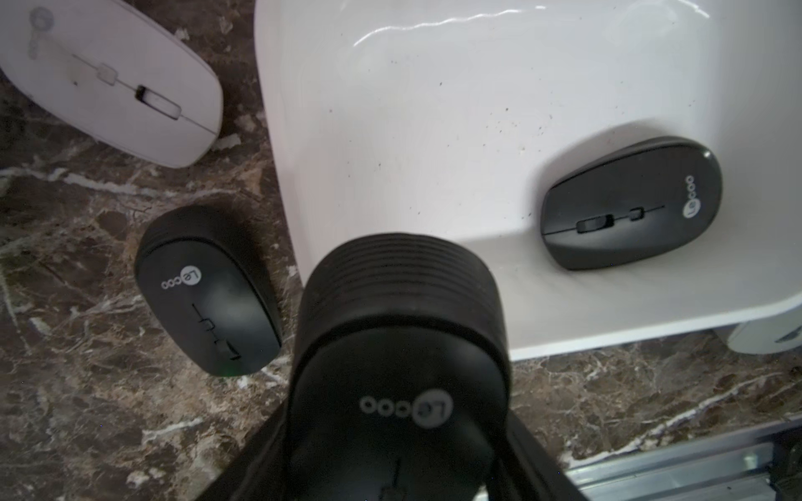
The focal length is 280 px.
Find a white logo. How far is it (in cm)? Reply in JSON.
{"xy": [691, 207], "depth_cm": 14.6}
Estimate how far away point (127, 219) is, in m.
0.163
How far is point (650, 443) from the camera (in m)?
0.219
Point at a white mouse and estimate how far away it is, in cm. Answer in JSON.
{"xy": [98, 65], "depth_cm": 12.2}
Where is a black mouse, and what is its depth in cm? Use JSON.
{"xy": [639, 202], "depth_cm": 14.7}
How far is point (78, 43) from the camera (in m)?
0.119
